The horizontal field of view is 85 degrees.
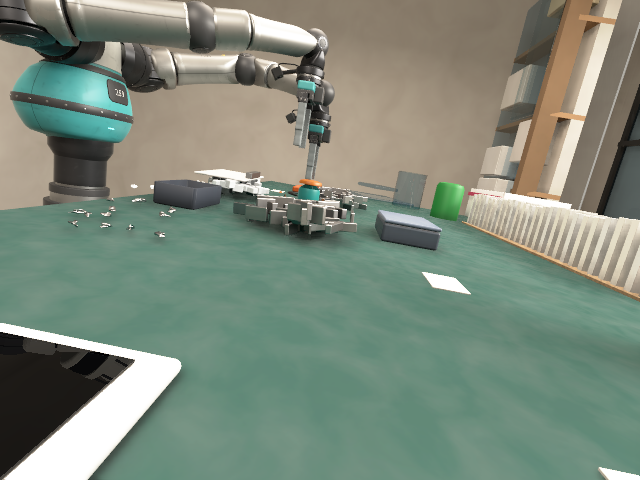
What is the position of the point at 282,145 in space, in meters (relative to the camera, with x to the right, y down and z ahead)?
(-0.372, -0.938, 3.437)

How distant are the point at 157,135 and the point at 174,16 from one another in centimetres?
325.5

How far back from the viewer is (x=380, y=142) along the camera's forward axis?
335.6 cm

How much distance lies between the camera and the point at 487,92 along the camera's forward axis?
10.484 ft

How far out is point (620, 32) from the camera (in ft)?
9.905

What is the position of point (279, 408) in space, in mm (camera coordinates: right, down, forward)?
(-22, 90, 185)

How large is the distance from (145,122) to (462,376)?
396.7 cm

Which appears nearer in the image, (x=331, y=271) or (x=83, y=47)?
(x=331, y=271)

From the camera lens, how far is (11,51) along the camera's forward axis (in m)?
2.546

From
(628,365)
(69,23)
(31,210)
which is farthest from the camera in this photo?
(69,23)

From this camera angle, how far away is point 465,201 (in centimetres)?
339.7

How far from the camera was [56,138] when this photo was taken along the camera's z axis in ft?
2.425

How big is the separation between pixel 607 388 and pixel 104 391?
34.6cm

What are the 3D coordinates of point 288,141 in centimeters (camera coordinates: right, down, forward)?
(-31.2, -97.5, 342.5)

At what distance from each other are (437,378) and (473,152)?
3488mm

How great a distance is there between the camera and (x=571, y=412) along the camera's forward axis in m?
0.229

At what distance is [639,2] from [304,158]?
3.176 meters

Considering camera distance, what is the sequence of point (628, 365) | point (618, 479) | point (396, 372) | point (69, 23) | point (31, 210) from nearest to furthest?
point (618, 479) → point (396, 372) → point (628, 365) → point (31, 210) → point (69, 23)

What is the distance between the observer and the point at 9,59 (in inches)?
100.11

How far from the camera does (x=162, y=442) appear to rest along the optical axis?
152mm

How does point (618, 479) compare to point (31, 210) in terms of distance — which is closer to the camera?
point (618, 479)

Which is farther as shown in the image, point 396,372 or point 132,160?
point 132,160

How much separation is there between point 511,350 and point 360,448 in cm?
20.6
